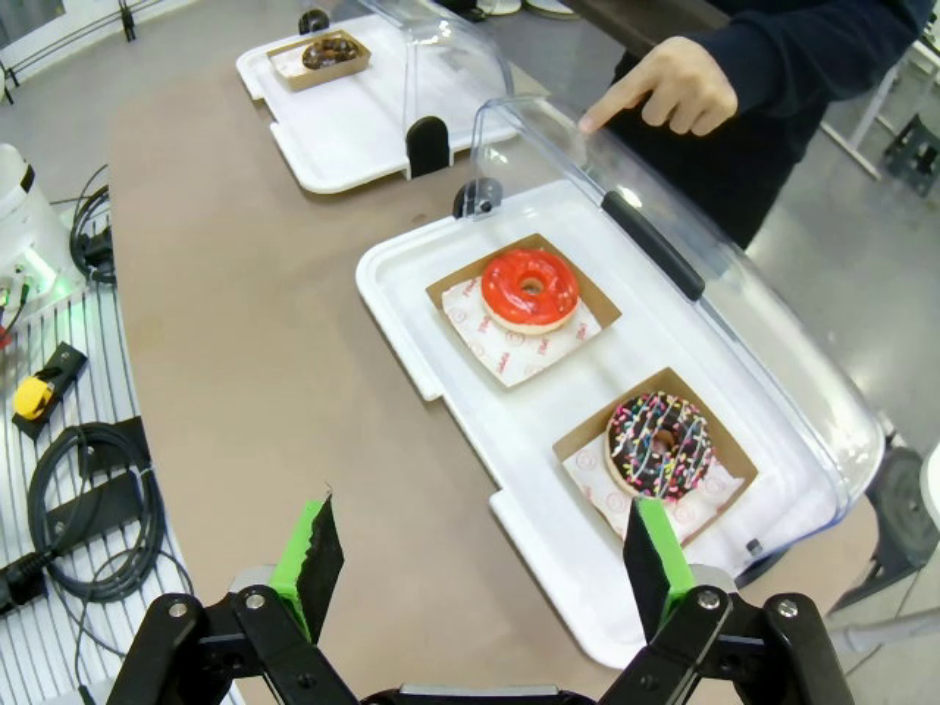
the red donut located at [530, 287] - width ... 91mm
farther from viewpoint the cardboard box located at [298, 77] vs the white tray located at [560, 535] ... The cardboard box
